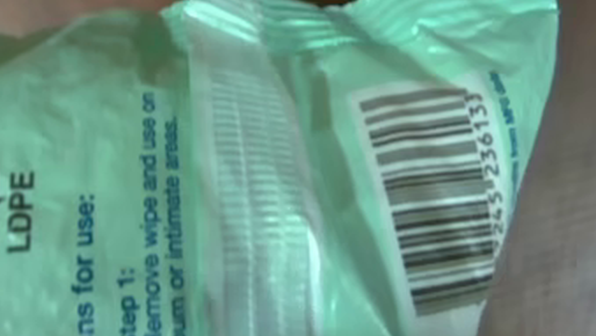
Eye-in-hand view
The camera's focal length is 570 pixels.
**What's the distance between the gripper's fingertips and the packet (centimeters)? Digits only.**
4.0

